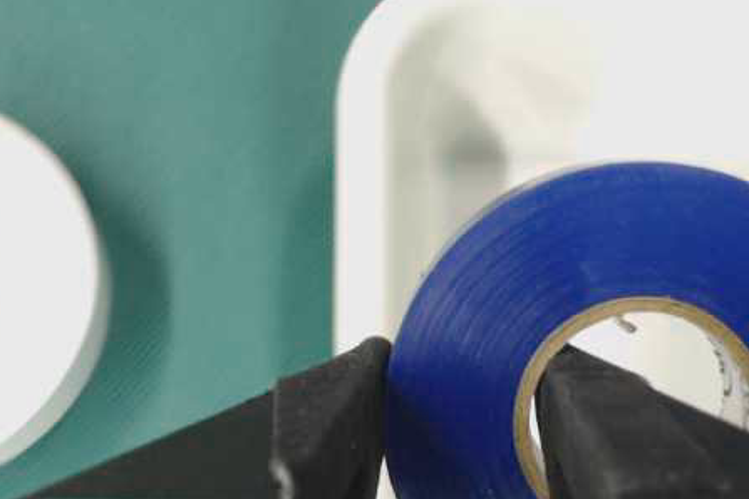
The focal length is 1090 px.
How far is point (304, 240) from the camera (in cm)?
24.3
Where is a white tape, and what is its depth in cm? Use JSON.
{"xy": [25, 349], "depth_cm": 21.0}
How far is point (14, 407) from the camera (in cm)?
20.7
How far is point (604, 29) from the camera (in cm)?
22.8
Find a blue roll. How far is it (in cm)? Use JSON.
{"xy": [577, 240], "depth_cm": 14.5}
